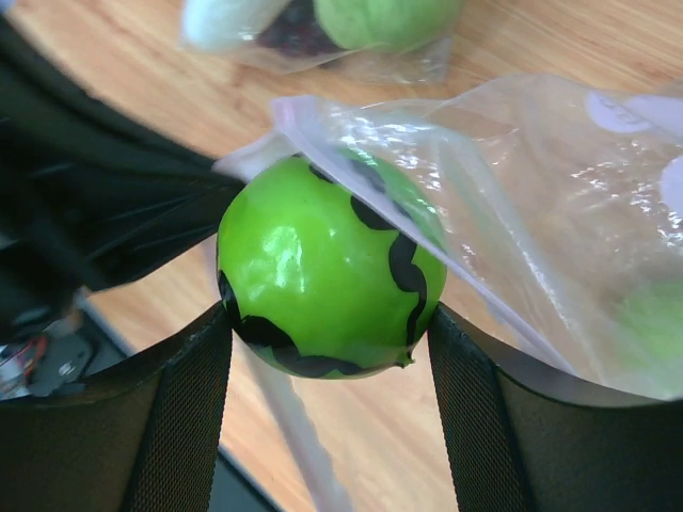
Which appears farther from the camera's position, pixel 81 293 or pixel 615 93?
pixel 615 93

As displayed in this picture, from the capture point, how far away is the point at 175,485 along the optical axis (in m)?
0.086

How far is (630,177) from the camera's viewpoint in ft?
0.890

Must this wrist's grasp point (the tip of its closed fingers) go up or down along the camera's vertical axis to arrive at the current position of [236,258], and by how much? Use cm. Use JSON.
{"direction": "up", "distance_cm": 1.9}

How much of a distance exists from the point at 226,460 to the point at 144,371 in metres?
0.339

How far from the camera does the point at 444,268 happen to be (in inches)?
5.20

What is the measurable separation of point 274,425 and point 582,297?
26.5cm

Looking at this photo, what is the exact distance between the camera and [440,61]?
0.314 m

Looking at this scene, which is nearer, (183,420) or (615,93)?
(183,420)

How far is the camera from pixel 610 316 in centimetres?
27.4

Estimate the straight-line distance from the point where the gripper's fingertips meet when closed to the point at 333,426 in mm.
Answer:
229

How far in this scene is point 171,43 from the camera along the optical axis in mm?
403

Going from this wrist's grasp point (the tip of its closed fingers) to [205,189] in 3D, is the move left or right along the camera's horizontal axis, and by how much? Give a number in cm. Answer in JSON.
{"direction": "left", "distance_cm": 5.1}

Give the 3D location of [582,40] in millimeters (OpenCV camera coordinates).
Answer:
(173, -151, 288)

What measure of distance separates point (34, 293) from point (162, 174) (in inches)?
2.36

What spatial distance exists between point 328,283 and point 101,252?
0.097 m

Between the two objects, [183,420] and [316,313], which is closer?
[183,420]

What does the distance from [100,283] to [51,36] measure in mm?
450

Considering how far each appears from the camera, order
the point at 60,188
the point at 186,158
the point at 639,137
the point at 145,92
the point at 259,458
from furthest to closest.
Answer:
1. the point at 145,92
2. the point at 259,458
3. the point at 639,137
4. the point at 186,158
5. the point at 60,188

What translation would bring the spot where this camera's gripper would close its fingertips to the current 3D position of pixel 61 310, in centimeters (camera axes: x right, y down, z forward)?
(-10.0, 0.1, 0.1)

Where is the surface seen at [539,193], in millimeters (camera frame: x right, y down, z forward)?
(147, -44, 298)

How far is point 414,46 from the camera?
283 mm

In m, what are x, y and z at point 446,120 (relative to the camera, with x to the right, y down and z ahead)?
(0.083, -0.102, 0.313)

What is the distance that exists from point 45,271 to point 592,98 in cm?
33.2

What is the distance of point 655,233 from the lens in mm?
262

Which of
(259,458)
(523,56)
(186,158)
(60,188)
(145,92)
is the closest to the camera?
(60,188)

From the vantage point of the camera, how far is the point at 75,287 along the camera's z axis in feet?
0.516
